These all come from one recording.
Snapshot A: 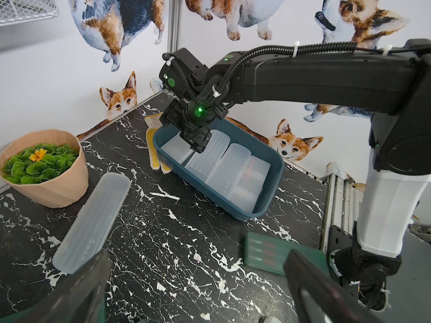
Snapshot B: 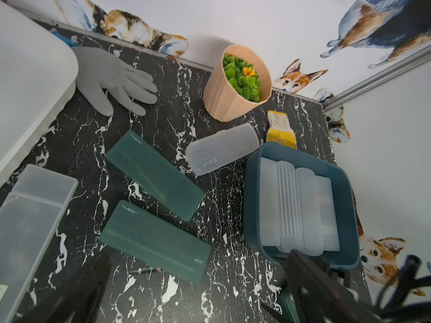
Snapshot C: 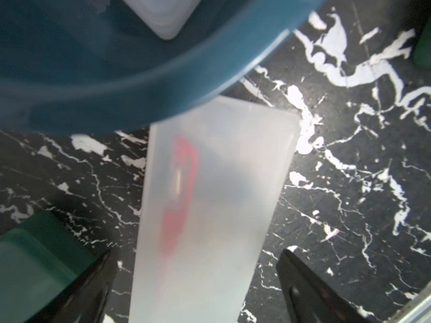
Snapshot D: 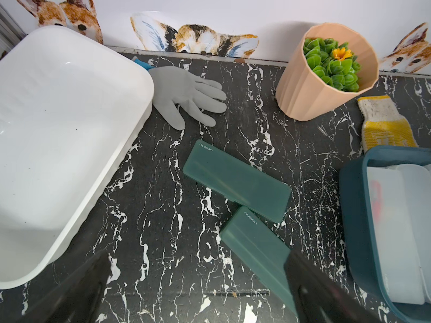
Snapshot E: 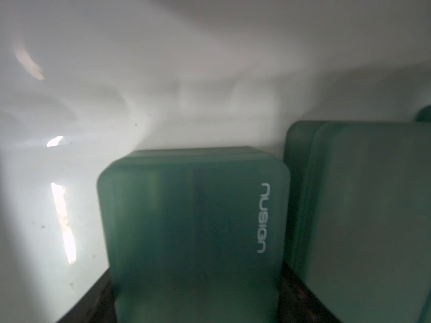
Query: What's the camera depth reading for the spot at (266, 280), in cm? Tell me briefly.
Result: The spot at (266, 280) sits about 7.2 cm away.
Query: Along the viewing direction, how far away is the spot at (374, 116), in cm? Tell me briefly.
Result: It's 9.5 cm away.
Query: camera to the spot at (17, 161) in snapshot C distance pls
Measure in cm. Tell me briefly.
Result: The spot at (17, 161) in snapshot C sits about 9.3 cm away.
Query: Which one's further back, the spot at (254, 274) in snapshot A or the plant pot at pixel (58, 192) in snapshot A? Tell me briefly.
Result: That's the spot at (254, 274) in snapshot A.
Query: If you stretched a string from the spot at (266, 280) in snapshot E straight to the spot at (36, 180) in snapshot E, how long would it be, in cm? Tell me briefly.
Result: Estimated: 10.5 cm.
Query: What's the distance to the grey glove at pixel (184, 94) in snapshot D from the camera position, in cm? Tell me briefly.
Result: 35.5 cm from the camera.
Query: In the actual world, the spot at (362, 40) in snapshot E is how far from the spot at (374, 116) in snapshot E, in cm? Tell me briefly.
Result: Around 3.4 cm, point to point.
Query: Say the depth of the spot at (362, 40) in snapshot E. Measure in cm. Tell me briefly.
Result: Its depth is about 8.2 cm.
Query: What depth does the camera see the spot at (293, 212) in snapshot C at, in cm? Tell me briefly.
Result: Depth: 13.1 cm.
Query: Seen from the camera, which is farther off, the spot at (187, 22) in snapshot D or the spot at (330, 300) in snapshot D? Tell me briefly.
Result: I think the spot at (187, 22) in snapshot D.
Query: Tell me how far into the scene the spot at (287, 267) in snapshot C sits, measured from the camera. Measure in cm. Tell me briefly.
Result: Close to 9.0 cm.
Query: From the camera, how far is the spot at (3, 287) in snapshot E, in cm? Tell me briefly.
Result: I'd estimate 8.5 cm.
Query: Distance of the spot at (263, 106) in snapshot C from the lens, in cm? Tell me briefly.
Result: The spot at (263, 106) in snapshot C sits about 10.4 cm away.
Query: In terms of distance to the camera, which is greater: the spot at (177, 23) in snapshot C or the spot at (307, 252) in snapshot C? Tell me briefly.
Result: The spot at (307, 252) in snapshot C is farther.
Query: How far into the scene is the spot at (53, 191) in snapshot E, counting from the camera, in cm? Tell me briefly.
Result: It's 7.6 cm away.
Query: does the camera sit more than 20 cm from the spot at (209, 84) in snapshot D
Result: Yes.
